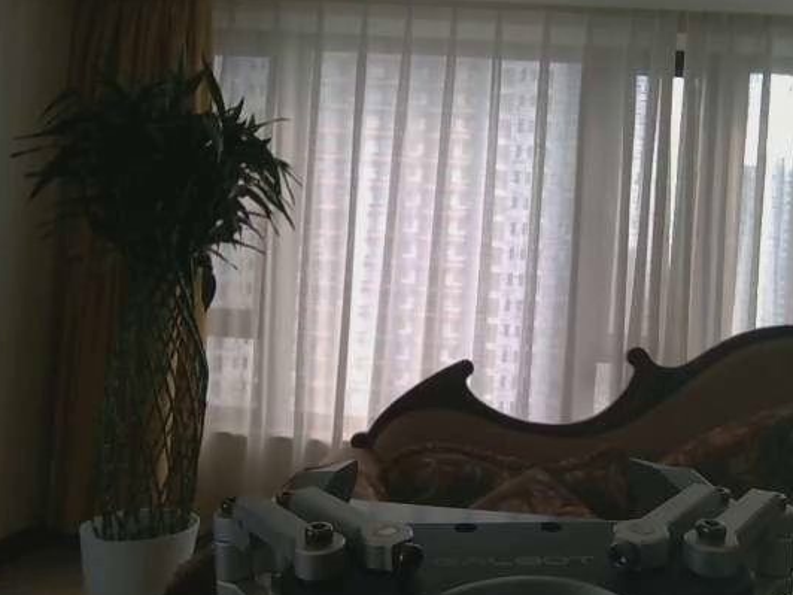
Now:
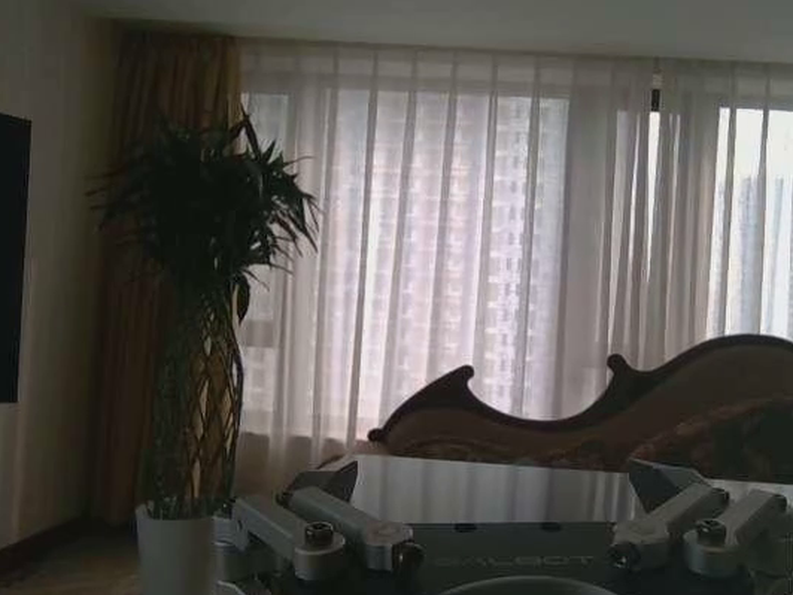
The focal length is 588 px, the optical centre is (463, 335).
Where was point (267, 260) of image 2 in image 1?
[235, 238]
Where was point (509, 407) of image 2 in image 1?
[513, 407]
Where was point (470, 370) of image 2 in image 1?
[469, 366]
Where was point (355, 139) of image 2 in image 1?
[342, 109]
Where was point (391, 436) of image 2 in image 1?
[377, 442]
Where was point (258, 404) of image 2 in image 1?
[235, 401]
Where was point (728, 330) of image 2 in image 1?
[758, 321]
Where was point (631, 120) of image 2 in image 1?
[652, 86]
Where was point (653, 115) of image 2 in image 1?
[677, 81]
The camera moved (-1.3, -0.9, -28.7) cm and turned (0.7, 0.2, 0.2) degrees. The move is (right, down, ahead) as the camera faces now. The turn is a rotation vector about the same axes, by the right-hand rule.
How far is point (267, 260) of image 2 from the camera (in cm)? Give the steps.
Same point in image 1: (235, 238)
Lens distortion: small
Corrected for the turn = (235, 238) rotated by (-0.7, -0.2, -0.2) degrees = (233, 246)
Parallax in x = 233 − 267 = -34 px
Pixels from centre = 233 − 463 = -230 px
Depth = (focal length × move right − pixels from centre × move ahead) / parallax = (588 × (-1.3) − (-230) × (-28.7)) / (-34) = (-764.4 − 6601) / (-34) = -7365.4 / (-34) = 216.6 cm
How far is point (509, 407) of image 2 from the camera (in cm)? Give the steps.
Same point in image 1: (513, 407)
Lens distortion: small
Corrected for the turn = (513, 407) rotated by (-0.7, -0.2, -0.2) degrees = (511, 414)
Parallax in y = 414 − 407 = 7 px, too small to triangulate
Depth by eye ≈ 268.7 cm
